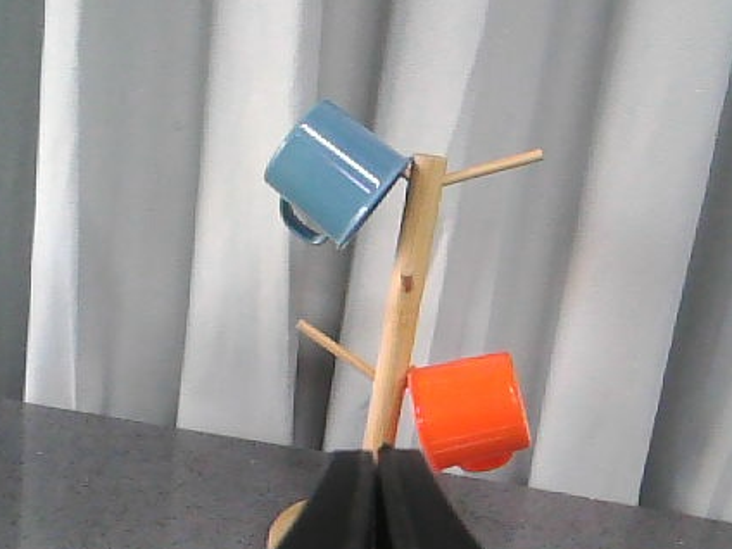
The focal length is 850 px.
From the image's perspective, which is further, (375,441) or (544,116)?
(544,116)

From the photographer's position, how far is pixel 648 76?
2.073 feet

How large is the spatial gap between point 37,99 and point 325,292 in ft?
0.932

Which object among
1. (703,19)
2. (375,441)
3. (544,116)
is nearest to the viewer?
(375,441)

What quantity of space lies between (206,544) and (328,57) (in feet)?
1.252

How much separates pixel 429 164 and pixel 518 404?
0.532 ft

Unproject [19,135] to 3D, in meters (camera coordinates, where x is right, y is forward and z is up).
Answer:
(-0.286, 0.715, 0.114)

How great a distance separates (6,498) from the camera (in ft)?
1.986

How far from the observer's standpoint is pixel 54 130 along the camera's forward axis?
2.190 feet

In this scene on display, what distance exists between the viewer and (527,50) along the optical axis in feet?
2.163

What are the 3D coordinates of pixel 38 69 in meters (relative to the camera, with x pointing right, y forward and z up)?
(-0.264, 0.701, 0.165)

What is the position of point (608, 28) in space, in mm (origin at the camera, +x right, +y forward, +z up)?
(184, 655, 186)

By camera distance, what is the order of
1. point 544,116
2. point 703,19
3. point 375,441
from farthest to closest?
1. point 544,116
2. point 703,19
3. point 375,441

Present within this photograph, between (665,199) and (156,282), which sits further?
(156,282)

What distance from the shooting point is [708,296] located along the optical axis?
69.3 centimetres

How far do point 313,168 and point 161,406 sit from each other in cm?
34.7

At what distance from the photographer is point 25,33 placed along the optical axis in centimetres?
69.2

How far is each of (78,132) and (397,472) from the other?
0.620 m

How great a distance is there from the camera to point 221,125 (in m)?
0.687

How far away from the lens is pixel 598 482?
72.4 cm

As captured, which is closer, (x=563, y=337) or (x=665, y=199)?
(x=665, y=199)

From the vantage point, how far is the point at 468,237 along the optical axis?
26.86 inches

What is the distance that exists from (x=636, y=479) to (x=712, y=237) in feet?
0.695
